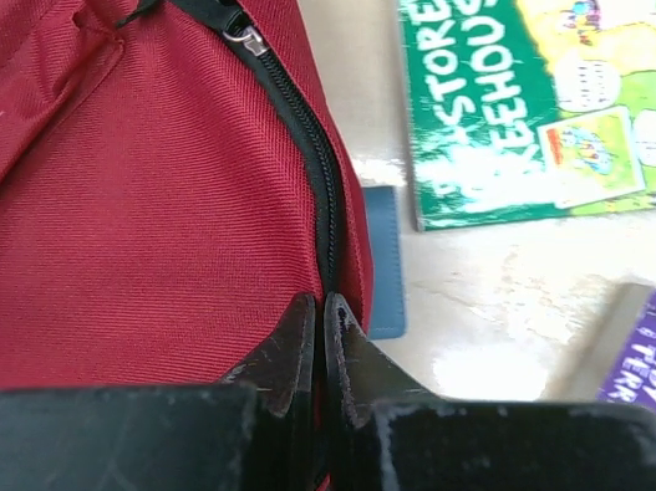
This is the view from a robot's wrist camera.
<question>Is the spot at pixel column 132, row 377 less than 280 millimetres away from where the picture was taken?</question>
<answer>yes</answer>
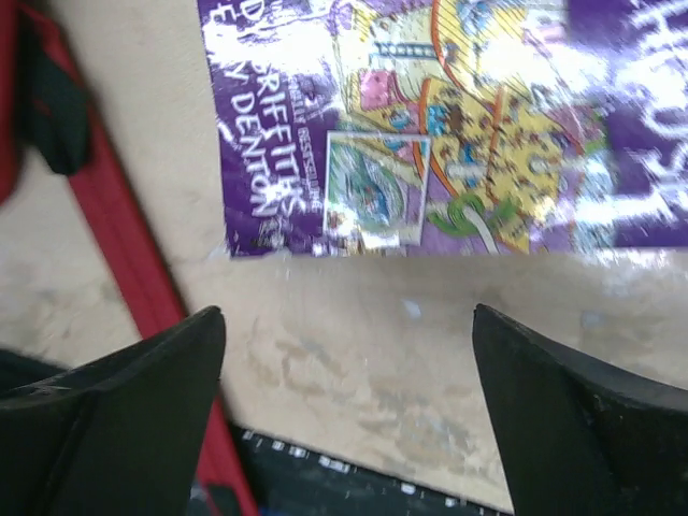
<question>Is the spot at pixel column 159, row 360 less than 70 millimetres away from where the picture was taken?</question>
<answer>no</answer>
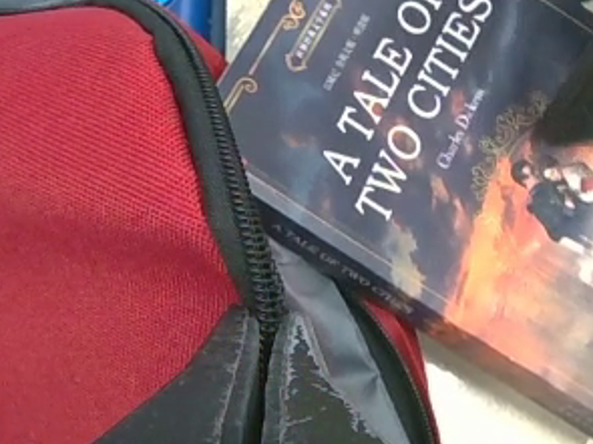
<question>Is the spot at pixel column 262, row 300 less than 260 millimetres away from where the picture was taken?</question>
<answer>yes</answer>
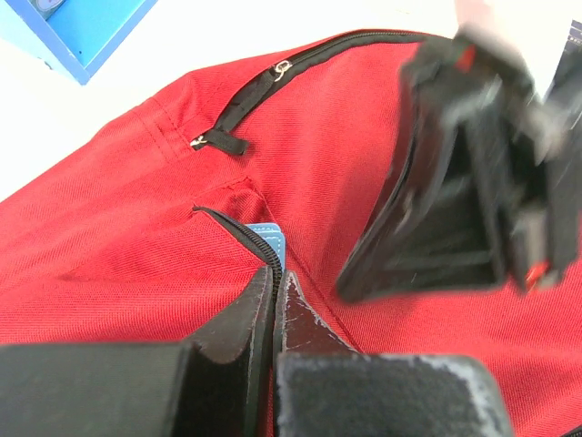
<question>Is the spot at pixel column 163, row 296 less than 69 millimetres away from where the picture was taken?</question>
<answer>no</answer>
